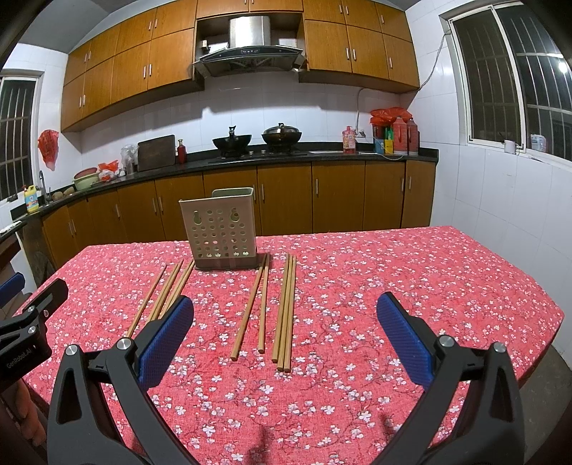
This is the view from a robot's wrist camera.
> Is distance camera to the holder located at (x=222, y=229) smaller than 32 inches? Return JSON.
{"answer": true}
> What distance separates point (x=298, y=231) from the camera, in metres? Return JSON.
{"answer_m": 1.68}
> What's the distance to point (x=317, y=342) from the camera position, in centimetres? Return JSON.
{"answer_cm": 25}
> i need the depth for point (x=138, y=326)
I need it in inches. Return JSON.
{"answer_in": 10}
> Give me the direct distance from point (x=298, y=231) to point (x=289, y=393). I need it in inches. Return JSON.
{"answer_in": 59}
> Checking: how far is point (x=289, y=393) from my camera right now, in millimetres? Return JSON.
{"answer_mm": 184}
